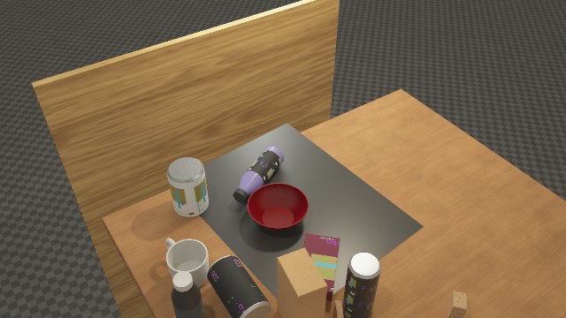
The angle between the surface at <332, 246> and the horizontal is 0°.
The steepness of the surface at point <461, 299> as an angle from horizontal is 0°.
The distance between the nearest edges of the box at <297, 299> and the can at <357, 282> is 0.05 m.
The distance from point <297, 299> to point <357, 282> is 0.11 m.
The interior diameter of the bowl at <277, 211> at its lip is 0.12 m.
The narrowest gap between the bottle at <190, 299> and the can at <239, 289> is 0.03 m.
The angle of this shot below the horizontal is 42°.
